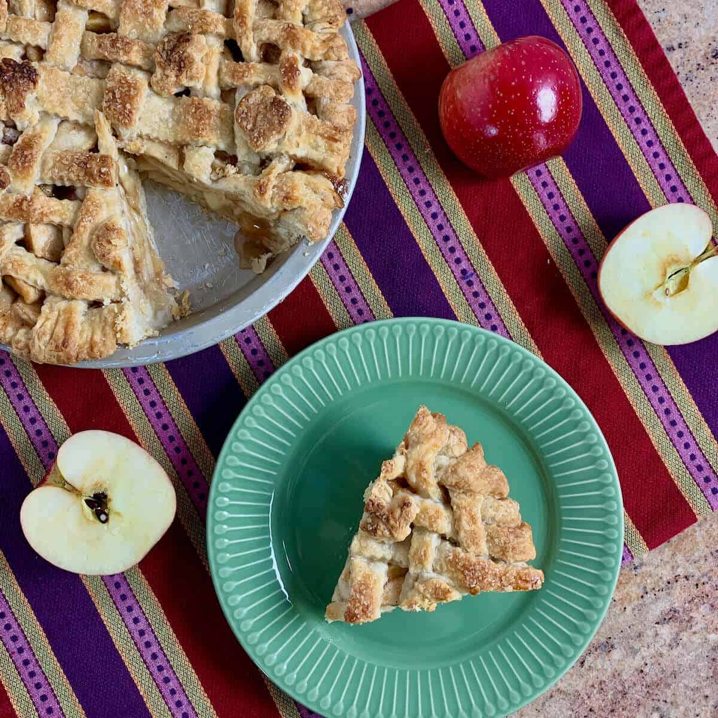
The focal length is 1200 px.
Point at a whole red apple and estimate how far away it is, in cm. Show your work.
Position in the image: (510, 107)
Endpoints: (449, 146), (572, 65)
Apparent span = sqrt((572 - 449)**2 + (146 - 65)**2) = 147 px
Actual span ~ 7.3 cm
Distance from the camera = focal length * actual span / apparent span = 1200 * 7.3 / 147 = 59.6 cm
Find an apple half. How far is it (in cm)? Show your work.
Position in the image: (99, 505)
Endpoints: (33, 547), (159, 465)
Apparent span = sqrt((159 - 33)**2 + (547 - 465)**2) = 150 px
Actual span ~ 7.7 cm
Distance from the camera = focal length * actual span / apparent span = 1200 * 7.7 / 150 = 61.6 cm
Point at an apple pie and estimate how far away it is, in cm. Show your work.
Position in the image: (434, 529)
Endpoints: (352, 621), (489, 466)
Apparent span = sqrt((489 - 352)**2 + (621 - 466)**2) = 207 px
Actual span ~ 10.0 cm
Distance from the camera = focal length * actual span / apparent span = 1200 * 10.0 / 207 = 58.0 cm
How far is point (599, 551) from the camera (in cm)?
61.5
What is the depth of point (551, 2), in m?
0.629
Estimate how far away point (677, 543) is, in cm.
64.3
